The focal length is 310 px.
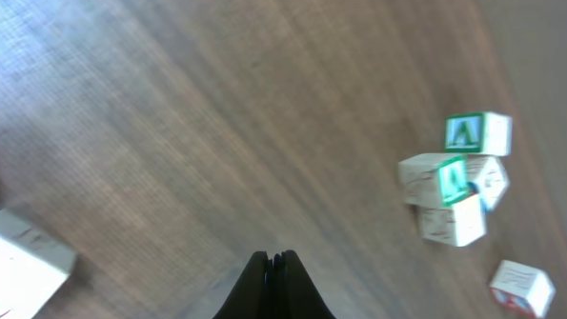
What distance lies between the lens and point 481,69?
0.842 feet

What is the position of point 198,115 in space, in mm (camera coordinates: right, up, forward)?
(-40, 21, 146)

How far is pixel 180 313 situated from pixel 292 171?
3.50 inches

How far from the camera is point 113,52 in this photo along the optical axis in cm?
12.8

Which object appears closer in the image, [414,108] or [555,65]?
[414,108]

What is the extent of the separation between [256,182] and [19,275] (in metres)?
0.099

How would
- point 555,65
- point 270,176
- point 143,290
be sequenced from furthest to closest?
point 555,65 > point 270,176 > point 143,290

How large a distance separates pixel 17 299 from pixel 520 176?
364 mm

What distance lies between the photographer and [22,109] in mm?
114

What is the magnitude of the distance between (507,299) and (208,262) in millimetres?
267

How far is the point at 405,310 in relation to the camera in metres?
0.219

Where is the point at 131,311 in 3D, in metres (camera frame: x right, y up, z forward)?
(-0.067, -0.067, 0.133)

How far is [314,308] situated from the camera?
61mm

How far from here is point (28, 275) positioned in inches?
3.63

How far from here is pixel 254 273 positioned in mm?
76

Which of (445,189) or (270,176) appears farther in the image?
(445,189)

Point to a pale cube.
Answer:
(10, 264)

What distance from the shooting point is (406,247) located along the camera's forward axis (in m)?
0.217
